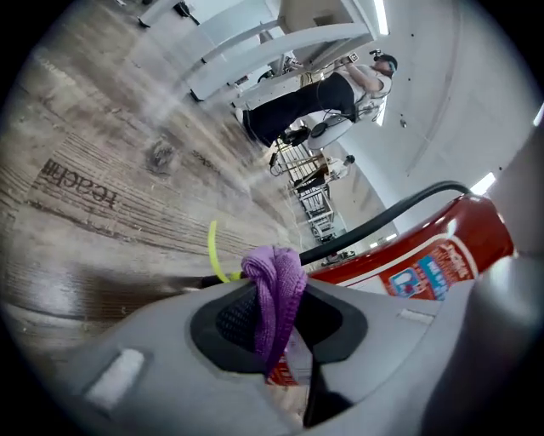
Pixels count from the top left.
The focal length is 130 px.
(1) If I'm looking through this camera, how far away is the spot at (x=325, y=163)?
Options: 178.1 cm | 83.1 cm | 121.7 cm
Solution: 178.1 cm
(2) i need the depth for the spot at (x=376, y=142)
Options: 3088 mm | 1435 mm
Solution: 3088 mm
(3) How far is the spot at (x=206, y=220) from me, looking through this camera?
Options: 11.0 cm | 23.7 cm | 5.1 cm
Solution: 23.7 cm
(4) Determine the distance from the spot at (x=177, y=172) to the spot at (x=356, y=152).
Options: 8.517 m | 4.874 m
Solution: 4.874 m
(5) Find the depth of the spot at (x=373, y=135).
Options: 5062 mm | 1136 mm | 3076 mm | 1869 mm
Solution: 3076 mm
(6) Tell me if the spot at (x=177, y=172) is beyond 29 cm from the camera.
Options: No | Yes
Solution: No
